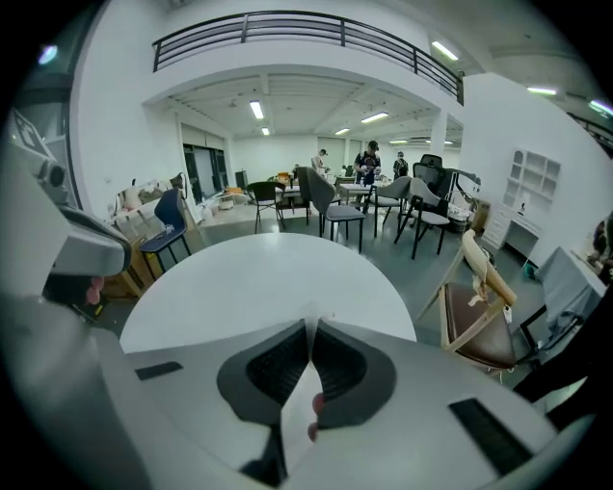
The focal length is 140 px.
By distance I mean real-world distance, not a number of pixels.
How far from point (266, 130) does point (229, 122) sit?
1478 mm

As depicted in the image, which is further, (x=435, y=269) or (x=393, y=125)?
(x=393, y=125)

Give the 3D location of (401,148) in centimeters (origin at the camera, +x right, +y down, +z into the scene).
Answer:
(434.8, -446.5, 528.7)

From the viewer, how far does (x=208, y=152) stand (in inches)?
169.76

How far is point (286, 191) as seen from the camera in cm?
235.2

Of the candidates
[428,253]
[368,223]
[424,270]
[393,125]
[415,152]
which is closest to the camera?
[424,270]

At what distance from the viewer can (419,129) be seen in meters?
3.750

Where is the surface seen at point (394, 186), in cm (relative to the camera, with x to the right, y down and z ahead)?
(102.5, -68.9, 148.0)

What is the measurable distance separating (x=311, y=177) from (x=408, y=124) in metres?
5.698

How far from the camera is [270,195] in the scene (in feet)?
6.196

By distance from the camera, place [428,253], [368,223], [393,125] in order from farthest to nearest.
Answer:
[393,125]
[368,223]
[428,253]

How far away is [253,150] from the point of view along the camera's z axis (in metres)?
5.817

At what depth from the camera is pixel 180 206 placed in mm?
1150

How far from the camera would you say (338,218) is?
1.274m

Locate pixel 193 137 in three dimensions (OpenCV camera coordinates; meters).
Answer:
(-3.387, -3.224, 3.126)

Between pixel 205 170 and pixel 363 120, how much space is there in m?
5.641

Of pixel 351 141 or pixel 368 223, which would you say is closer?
pixel 368 223

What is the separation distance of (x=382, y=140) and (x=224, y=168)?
279.02 inches

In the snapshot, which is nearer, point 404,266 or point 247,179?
point 404,266

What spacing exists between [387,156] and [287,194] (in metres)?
6.268

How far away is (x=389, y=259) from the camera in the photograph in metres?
1.479

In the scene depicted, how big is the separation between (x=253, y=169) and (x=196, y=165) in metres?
3.063

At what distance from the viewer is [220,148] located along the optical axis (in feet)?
16.189
